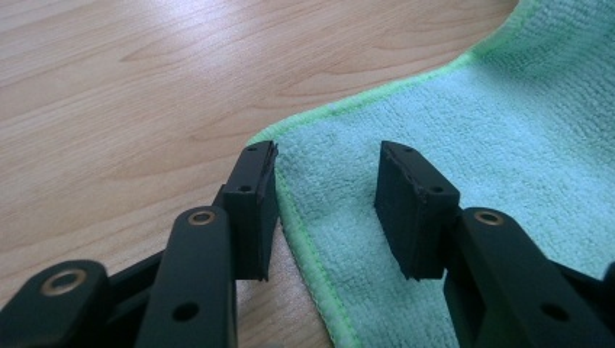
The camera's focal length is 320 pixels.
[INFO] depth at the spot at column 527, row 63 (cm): 12.5
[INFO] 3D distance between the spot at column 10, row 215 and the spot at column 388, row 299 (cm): 12.6
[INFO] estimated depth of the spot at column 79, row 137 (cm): 12.1
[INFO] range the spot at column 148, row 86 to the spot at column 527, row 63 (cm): 15.6
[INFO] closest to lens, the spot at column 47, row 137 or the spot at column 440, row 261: spot at column 440, row 261
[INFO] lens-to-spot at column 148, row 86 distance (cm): 13.3
